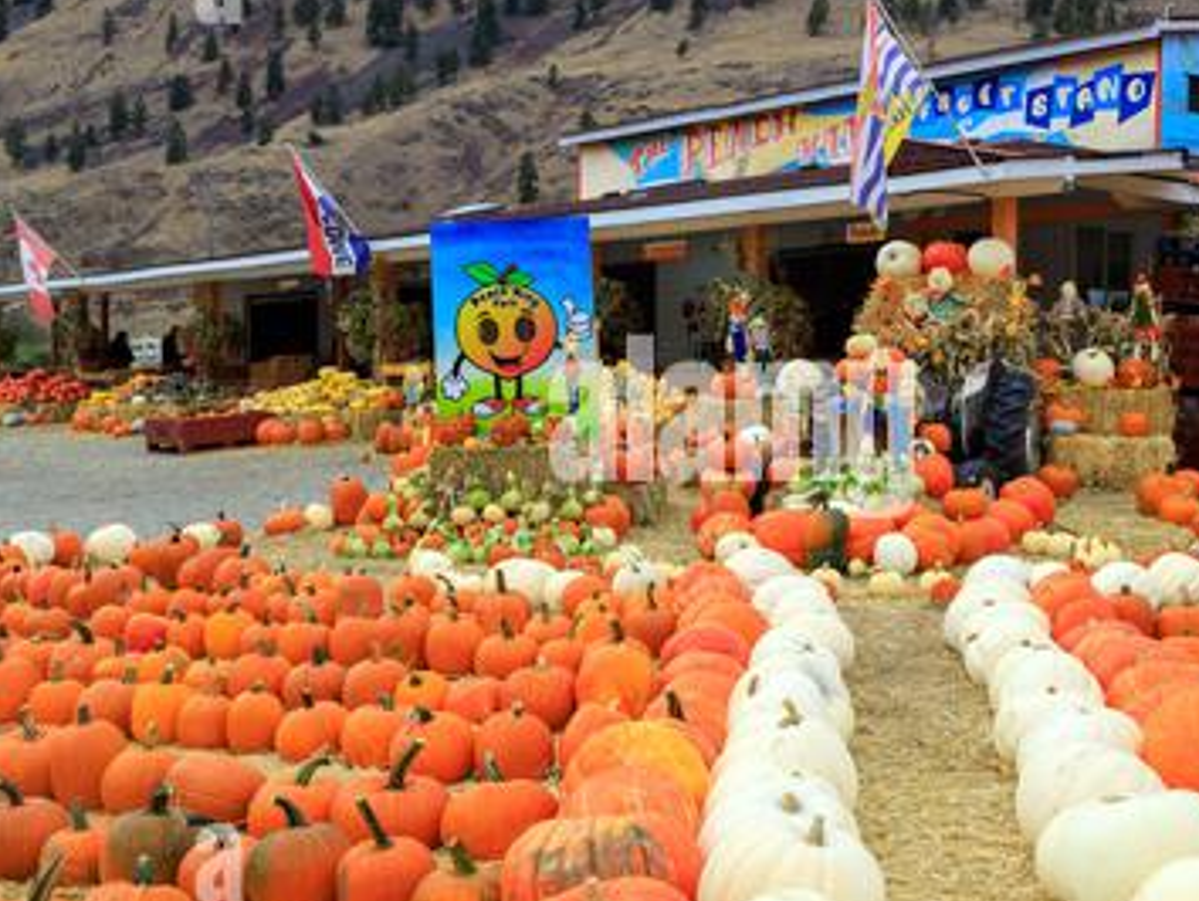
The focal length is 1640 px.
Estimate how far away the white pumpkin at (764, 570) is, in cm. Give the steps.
Opposite edges: (722, 562), (797, 573)
Physical size ~ 38.3 cm
Apparent size = sqrt((797 - 722)**2 + (573 - 562)**2) = 76 px
Depth = focal length * physical size / apparent size = 1640 * 38.3 / 76 = 826.5 cm
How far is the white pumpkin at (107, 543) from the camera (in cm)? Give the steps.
Opposite edges: (84, 542), (138, 541)
Physical size ~ 32.6 cm
Apparent size = sqrt((138 - 84)**2 + (542 - 541)**2) = 54 px
Depth = focal length * physical size / apparent size = 1640 * 32.6 / 54 = 990.1 cm
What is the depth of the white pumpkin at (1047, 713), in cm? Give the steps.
Opposite edges: (1006, 762), (1101, 701)
Physical size ~ 37.8 cm
Apparent size = sqrt((1101 - 1006)**2 + (762 - 701)**2) = 113 px
Depth = focal length * physical size / apparent size = 1640 * 37.8 / 113 = 548.6 cm
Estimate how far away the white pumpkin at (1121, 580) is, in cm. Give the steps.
Opposite edges: (1090, 579), (1144, 573)
Physical size ~ 25.8 cm
Apparent size = sqrt((1144 - 1090)**2 + (579 - 573)**2) = 54 px
Depth = focal length * physical size / apparent size = 1640 * 25.8 / 54 = 783.6 cm
